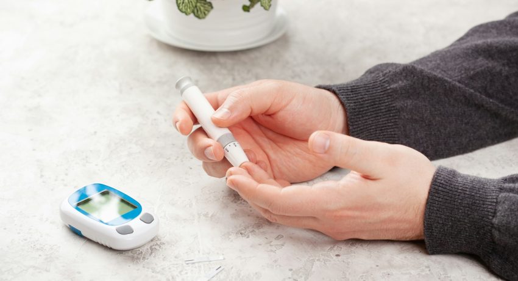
Which is nearer to us in this shot, the white meter casing or the spot at pixel column 53, row 49? The white meter casing.
Can you tell how far the lancing device is from the camera in millimetres? 783 millimeters from the camera.
What's the straight distance from the white meter casing located at column 108, row 217 over to the lancing device located at column 207, row 123 in millimetres? About 128 millimeters.
The ribbed knit cuff located at column 460, row 213 is how far from the spot at pixel column 497, row 156 in millimetres? About 168 millimeters.
Is the spot at pixel column 36, row 138 farther from the camera than the ribbed knit cuff located at column 460, row 213, or is it the other way around? Probably the spot at pixel column 36, row 138.
In this image, is the spot at pixel column 497, row 156 over 360 millimeters away from the camera? Write 1 for yes and 0 for no. 1
